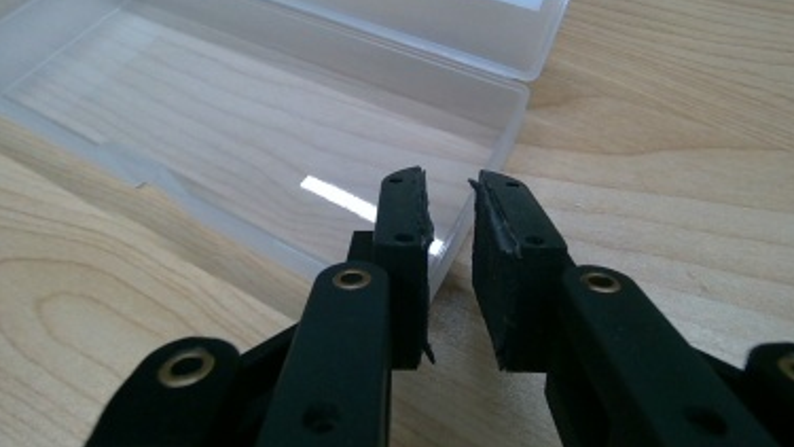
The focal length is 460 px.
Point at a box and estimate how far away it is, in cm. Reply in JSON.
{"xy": [259, 73], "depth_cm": 16.3}
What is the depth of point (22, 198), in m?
0.14
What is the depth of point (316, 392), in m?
0.05
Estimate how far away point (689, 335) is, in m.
0.11
